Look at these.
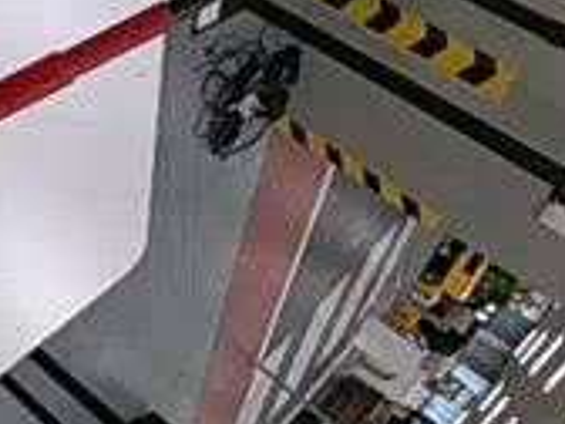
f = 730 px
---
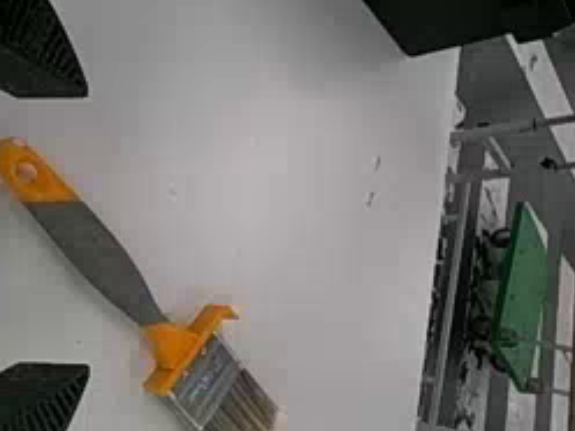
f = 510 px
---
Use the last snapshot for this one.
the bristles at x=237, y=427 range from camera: 0.30 meters
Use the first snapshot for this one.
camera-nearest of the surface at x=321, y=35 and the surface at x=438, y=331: the surface at x=321, y=35
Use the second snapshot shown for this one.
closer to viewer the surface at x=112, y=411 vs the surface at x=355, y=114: the surface at x=112, y=411
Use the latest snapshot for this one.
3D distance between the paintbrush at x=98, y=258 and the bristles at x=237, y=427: 0.14 meters
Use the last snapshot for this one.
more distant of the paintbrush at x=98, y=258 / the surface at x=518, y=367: the surface at x=518, y=367
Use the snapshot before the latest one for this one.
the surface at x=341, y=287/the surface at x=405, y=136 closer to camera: the surface at x=405, y=136
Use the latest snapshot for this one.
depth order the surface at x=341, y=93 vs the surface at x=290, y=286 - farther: the surface at x=341, y=93
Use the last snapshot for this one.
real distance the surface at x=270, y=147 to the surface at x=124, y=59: 0.12 meters
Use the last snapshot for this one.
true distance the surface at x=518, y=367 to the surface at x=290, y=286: 2.45 meters
